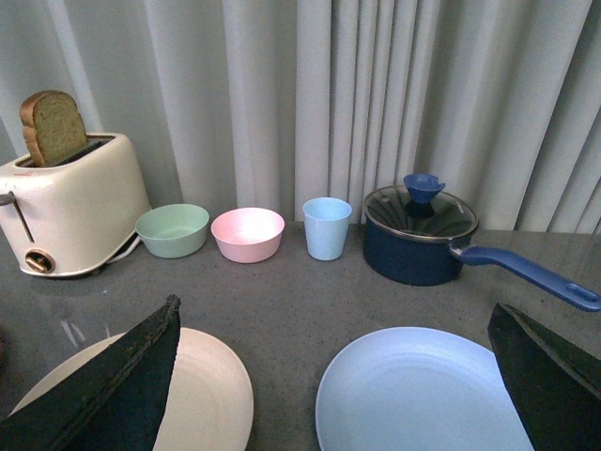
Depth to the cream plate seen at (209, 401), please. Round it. Close to 0.36 metres.
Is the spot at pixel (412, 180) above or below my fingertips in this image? The spot at pixel (412, 180) appears above the fingertips in the image.
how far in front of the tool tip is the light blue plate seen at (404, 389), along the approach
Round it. It's 0.18 metres.
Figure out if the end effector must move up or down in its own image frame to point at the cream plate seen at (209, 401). Go down.
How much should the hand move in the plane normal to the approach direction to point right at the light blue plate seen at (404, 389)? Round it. Move the gripper 0.10 metres to the right and 0.27 metres down.
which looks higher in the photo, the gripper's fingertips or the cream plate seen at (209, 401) In the photo, the gripper's fingertips appear higher than the cream plate seen at (209, 401).
